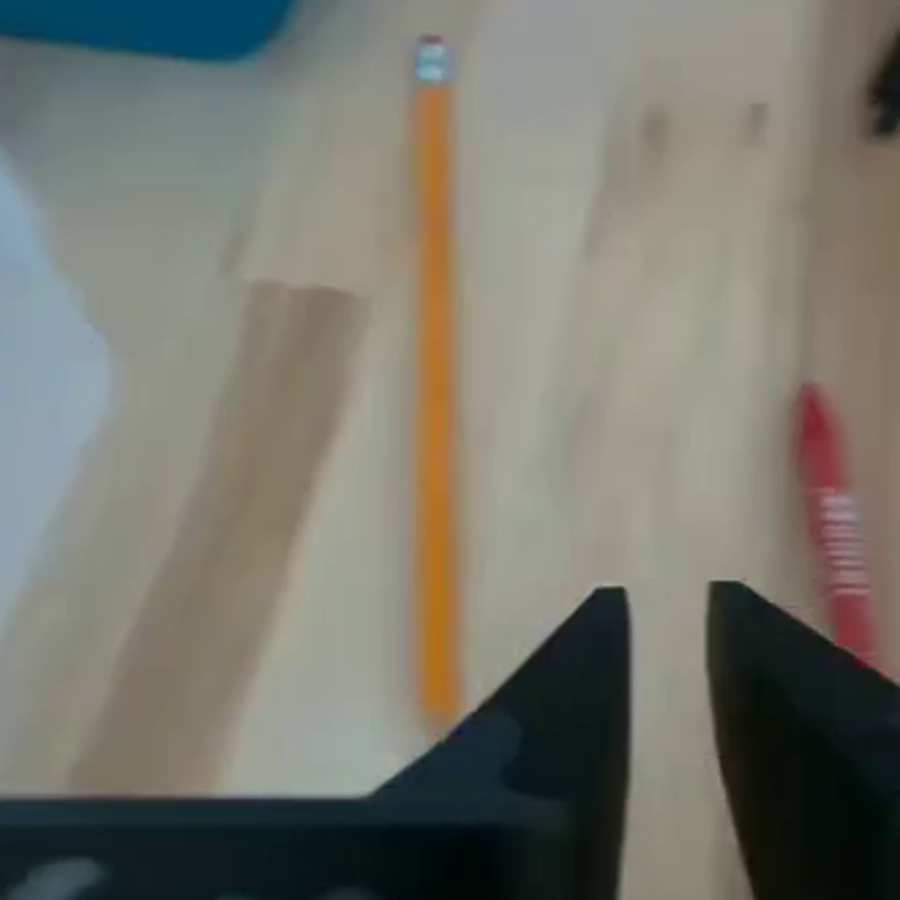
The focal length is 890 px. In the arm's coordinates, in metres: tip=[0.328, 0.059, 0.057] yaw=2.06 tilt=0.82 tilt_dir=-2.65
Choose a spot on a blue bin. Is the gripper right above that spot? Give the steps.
Blue bin: at (170, 12)
Spot straight below the gripper: (639, 725)
Gap right in the picture ≈ -0.116 m
Gap up in the picture ≈ 0.175 m
Picture right, in the arm's axes = (cos(yaw), sin(yaw)) = (cos(2.06), sin(2.06)) = (-0.470, 0.883)
Picture up, in the arm's axes = (-sin(yaw), cos(yaw)) = (-0.883, -0.470)
Move = gap right × picture right + gap up × picture up = -0.116 × (-0.470, 0.883) + 0.175 × (-0.883, -0.470) = (-0.100, -0.185) m
Target = tip + move = (0.328, 0.059) + (-0.100, -0.185) = (0.228, -0.126) m
Length of the move = √((-0.100)² + (-0.185)²) = 0.210 m
Lined up (within 0.02 m)? 0.210 ≥ 0.02, so no
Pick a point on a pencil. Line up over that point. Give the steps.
Pencil: at (437, 342)
Spot straight below the gripper: (639, 725)
Gap right in the picture ≈ -0.043 m
Gap up in the picture ≈ 0.083 m
Picture right, in the arm's axes = (cos(yaw), sin(yaw)) = (cos(2.06), sin(2.06)) = (-0.470, 0.883)
Picture up, in the arm's axes = (-sin(yaw), cos(yaw)) = (-0.883, -0.470)
Move = gap right × picture right + gap up × picture up = -0.043 × (-0.470, 0.883) + 0.083 × (-0.883, -0.470) = (-0.053, -0.077) m
Target = tip + move = (0.328, 0.059) + (-0.053, -0.077) = (0.275, -0.018) m
Length of the move = √((-0.053)² + (-0.077)²) = 0.093 m
Lined up before moving (within 0.02 m)? 0.093 ≥ 0.02, so no
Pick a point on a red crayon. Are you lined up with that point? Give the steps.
Red crayon: at (835, 519)
Spot straight below the gripper: (639, 725)
Gap right in the picture ≈ 0.042 m
Gap up in the picture ≈ 0.041 m
Picture right, in the arm's axes = (cos(yaw), sin(yaw)) = (cos(2.06), sin(2.06)) = (-0.470, 0.883)
Picture up, in the arm's axes = (-sin(yaw), cos(yaw)) = (-0.883, -0.470)
Move = gap right × picture right + gap up × picture up = 0.042 × (-0.470, 0.883) + 0.041 × (-0.883, -0.470) = (-0.056, 0.018) m
Target = tip + move = (0.328, 0.059) + (-0.056, 0.018) = (0.272, 0.077) m
Length of the move = √((-0.056)² + 0.018²) = 0.059 m
Lined up (within 0.02 m)? 0.059 ≥ 0.02, so no
